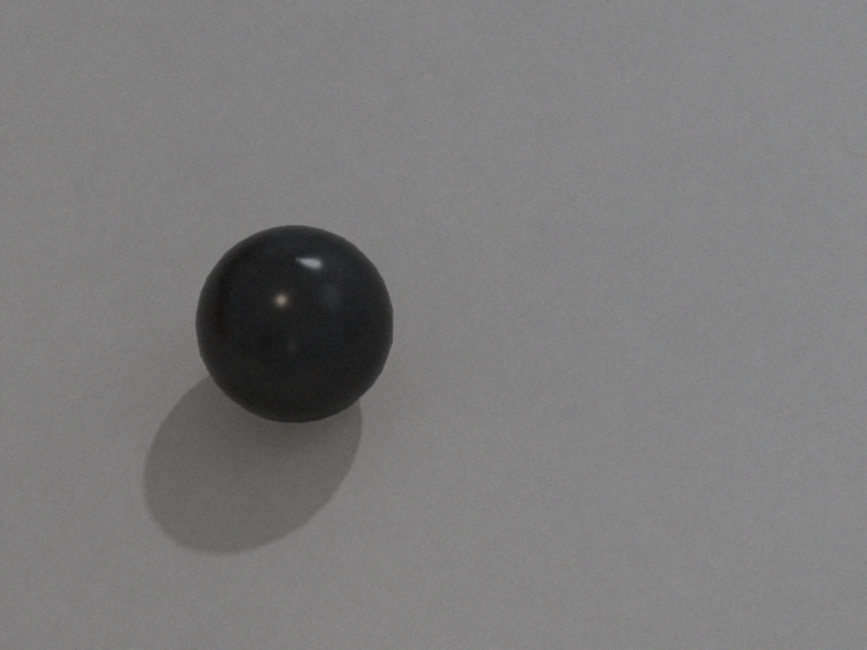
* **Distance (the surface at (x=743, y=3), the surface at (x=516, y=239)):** 9.7 cm.
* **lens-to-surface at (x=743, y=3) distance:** 50.9 cm.
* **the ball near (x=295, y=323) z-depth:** 39.7 cm.
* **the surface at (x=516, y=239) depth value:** 45.9 cm.
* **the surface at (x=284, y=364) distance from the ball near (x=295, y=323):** 0.8 cm.
